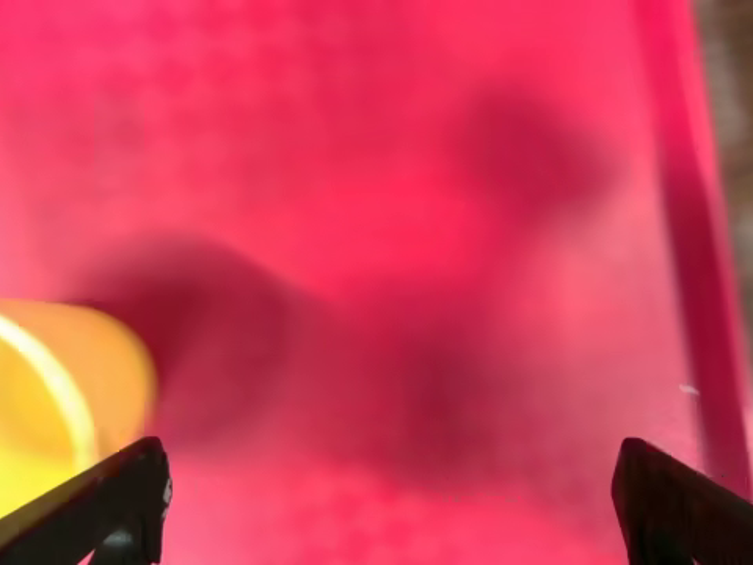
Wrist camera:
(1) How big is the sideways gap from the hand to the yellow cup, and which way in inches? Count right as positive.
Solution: -4.8
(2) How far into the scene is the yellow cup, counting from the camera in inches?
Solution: 6.5
